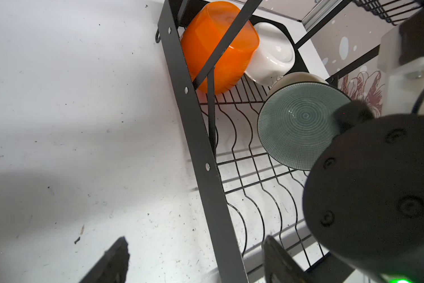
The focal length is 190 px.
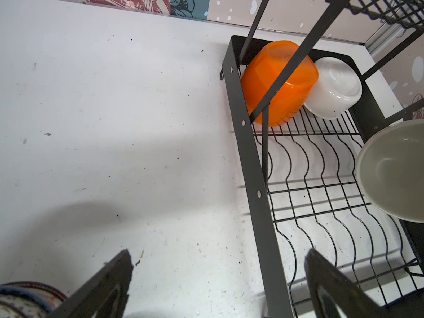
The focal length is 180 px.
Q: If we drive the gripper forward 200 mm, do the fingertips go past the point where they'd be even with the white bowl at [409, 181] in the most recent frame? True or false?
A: True
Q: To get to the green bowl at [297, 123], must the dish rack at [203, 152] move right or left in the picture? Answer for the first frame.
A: Right
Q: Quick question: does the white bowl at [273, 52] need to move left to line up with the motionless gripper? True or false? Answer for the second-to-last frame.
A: True
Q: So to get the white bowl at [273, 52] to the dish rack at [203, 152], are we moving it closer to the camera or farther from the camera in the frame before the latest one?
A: Closer
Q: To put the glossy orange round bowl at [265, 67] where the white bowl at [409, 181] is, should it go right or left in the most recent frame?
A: Right
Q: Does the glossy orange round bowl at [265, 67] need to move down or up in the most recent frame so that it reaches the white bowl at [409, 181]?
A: Down
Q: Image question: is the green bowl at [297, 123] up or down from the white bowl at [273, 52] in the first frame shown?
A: Down
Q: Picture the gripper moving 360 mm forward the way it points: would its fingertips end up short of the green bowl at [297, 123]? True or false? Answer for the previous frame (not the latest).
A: False
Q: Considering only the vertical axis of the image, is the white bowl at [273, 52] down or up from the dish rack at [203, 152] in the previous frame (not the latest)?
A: Up
